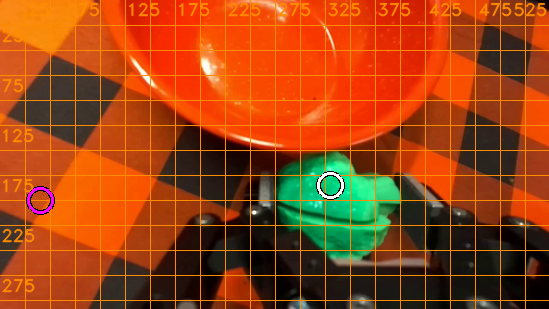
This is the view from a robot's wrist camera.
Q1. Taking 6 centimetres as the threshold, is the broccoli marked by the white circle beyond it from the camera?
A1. Yes.

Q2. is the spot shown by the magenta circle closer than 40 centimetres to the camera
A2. Yes.

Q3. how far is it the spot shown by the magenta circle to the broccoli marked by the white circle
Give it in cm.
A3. 14.0 centimetres.

